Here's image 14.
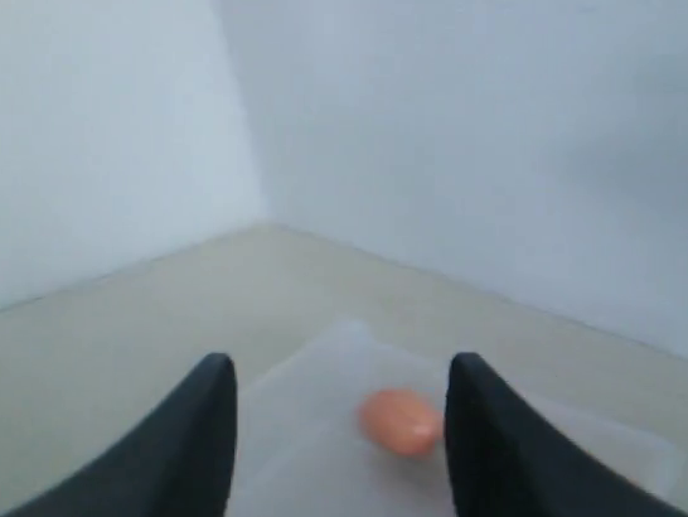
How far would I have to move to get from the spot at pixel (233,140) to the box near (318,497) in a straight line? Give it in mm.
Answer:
Close to 646 millimetres.
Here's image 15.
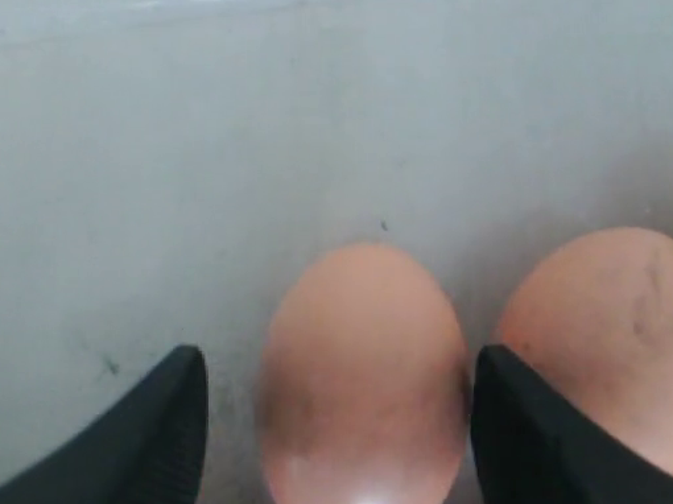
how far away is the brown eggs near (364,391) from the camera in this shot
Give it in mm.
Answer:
Its depth is about 112 millimetres.
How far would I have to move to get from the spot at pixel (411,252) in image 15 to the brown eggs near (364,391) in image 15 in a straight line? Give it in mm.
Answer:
approx 55 millimetres
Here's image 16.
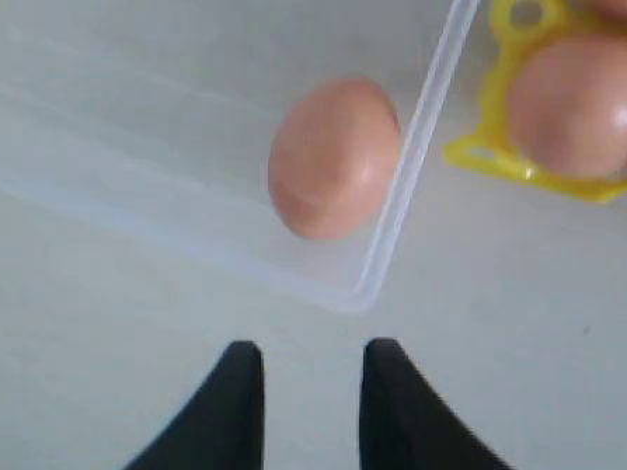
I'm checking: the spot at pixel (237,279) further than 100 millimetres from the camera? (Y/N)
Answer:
Y
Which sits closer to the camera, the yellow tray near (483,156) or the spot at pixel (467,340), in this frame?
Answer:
Closer: the yellow tray near (483,156)
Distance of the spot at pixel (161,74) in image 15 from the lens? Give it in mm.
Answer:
Approximately 152 millimetres.
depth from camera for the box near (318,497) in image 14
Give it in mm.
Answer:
The depth is 410 millimetres.
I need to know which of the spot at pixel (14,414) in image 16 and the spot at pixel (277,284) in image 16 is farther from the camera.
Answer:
That would be the spot at pixel (14,414) in image 16.
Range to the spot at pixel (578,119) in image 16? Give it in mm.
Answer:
The depth is 182 millimetres.
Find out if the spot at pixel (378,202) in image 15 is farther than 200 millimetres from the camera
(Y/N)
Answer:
N
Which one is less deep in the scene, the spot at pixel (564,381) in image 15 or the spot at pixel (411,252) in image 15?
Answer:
The spot at pixel (564,381) in image 15 is in front.
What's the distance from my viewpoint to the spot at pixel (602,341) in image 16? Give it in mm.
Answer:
248 millimetres, roughly.
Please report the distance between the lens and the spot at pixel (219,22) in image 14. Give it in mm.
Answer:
About 846 millimetres from the camera.
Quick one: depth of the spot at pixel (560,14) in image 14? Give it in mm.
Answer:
About 461 millimetres.
